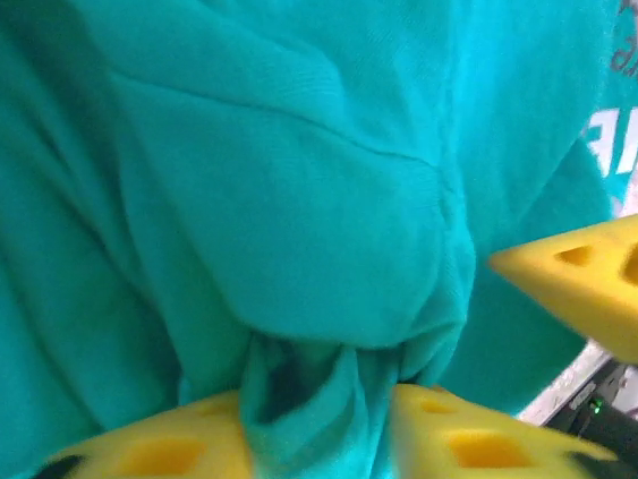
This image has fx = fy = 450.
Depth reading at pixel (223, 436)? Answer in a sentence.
Its depth is about 6.9 centimetres.

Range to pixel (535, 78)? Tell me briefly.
Looks like 12.8 centimetres.

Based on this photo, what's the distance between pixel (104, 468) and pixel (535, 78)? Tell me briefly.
About 13.8 centimetres.

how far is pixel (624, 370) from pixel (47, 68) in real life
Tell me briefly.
About 54.7 centimetres apart.

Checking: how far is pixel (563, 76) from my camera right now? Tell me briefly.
13.3 centimetres, roughly.

